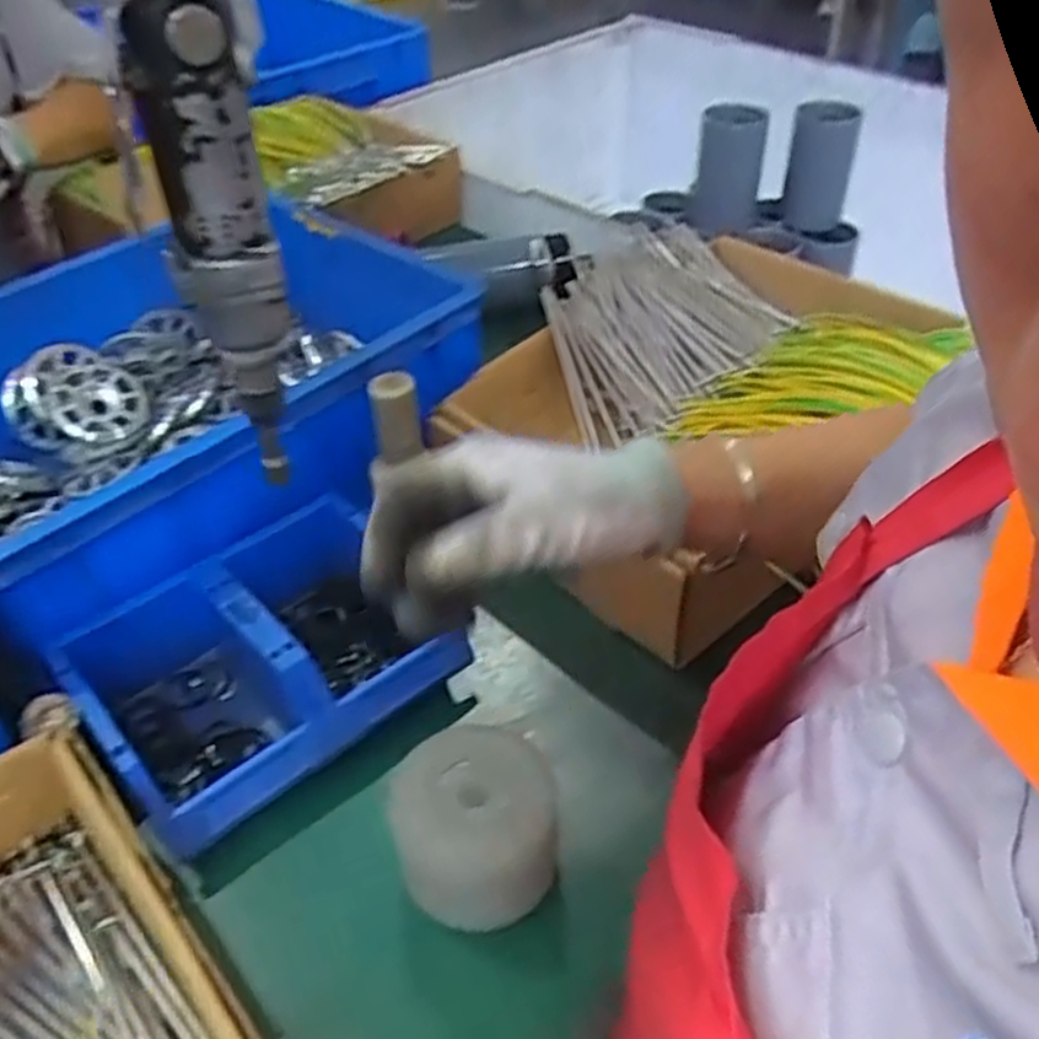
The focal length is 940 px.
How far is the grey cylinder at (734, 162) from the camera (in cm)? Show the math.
Edge pixels: (737, 103), (720, 235)
Actual size ≈ 15.3 cm
Size in pixels = √((737 − 720)² + (235 − 103)²) = 133 px
Depth = focal length × actual size ÷ size in pixels = 940 × 15.3 ÷ 133 = 108.1 cm
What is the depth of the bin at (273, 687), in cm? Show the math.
Edge pixels: (167, 847), (465, 635)
Actual size ≈ 23.3 cm
Size in pixels = √((465 − 167)² + (847 − 635)²) = 366 px
Depth = focal length × actual size ÷ size in pixels = 940 × 23.3 ÷ 366 = 59.8 cm
